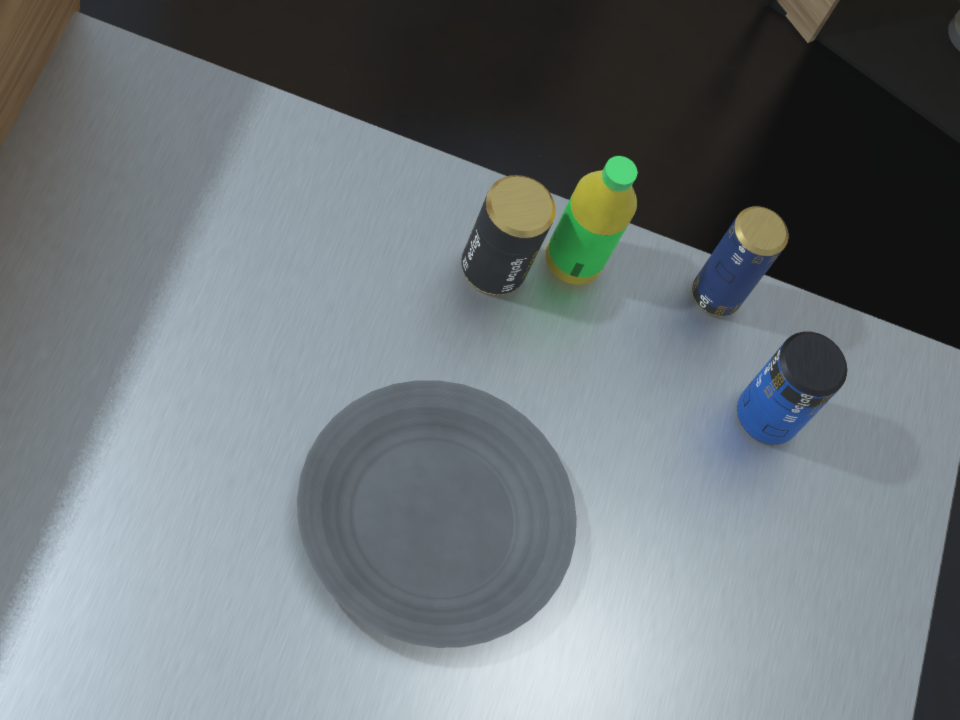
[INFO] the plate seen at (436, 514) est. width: 0.25 m
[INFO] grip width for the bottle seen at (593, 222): 0.06 m
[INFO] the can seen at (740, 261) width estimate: 0.05 m
